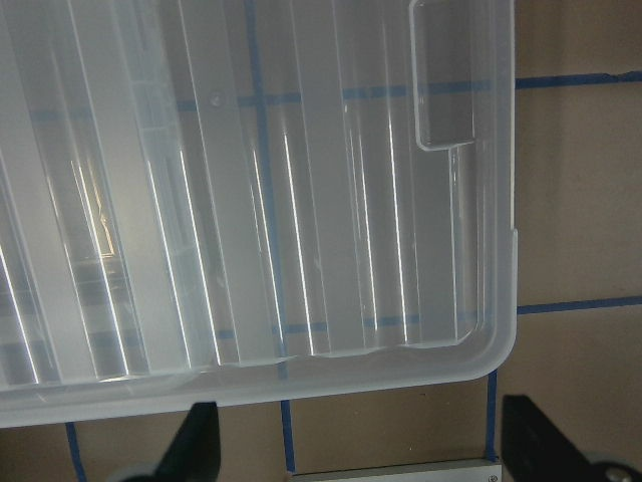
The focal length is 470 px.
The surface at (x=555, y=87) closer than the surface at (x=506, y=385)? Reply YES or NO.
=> YES
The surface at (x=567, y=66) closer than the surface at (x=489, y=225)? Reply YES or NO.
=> NO
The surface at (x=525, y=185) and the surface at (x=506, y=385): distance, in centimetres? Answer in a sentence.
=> That's roughly 23.4 centimetres.
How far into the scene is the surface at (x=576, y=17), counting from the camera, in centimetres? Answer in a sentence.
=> I'd say 44.0 centimetres.
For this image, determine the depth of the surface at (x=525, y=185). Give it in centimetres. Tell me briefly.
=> Close to 48.0 centimetres.
